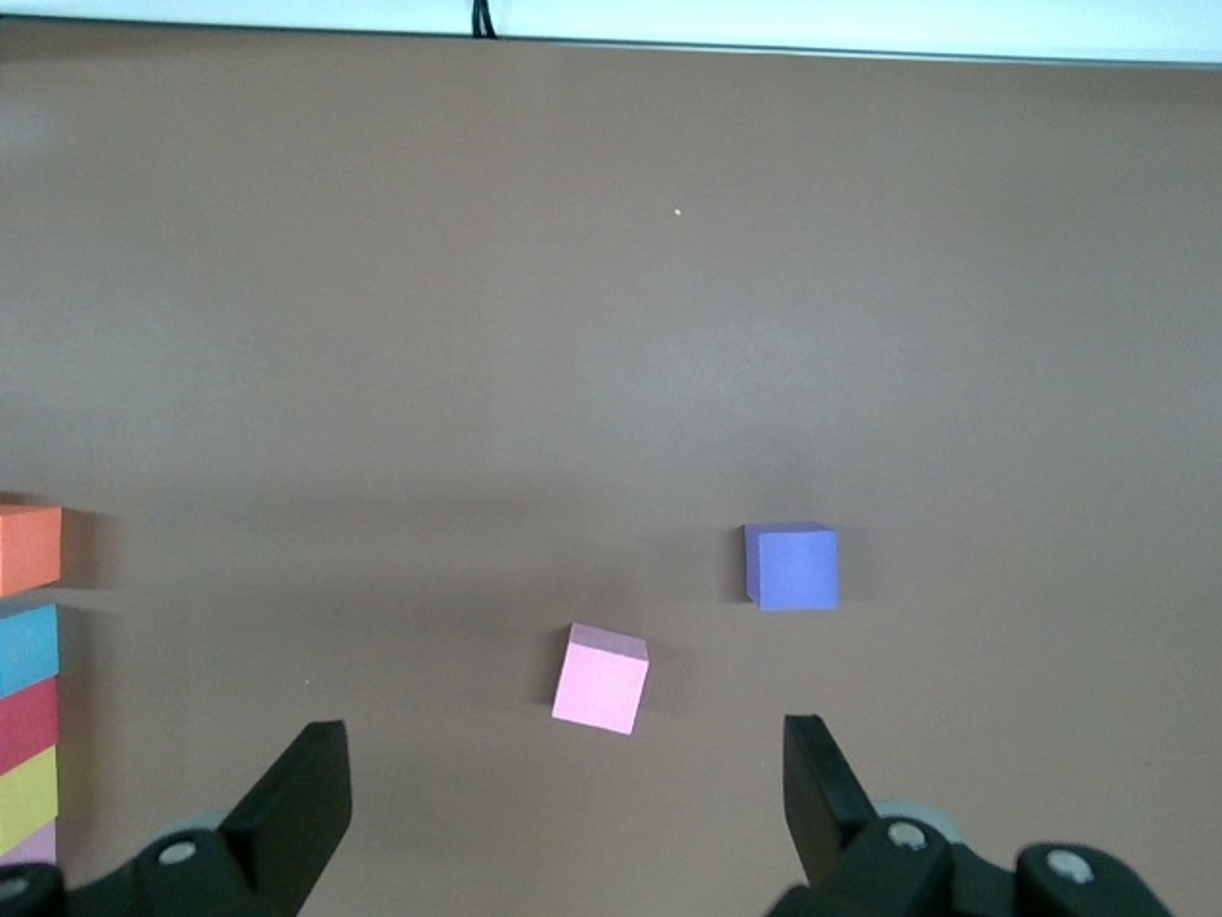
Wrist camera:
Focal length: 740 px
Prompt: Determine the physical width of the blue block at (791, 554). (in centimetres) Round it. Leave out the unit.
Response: 7

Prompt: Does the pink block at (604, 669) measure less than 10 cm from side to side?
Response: yes

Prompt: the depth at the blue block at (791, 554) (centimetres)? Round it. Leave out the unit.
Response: 56

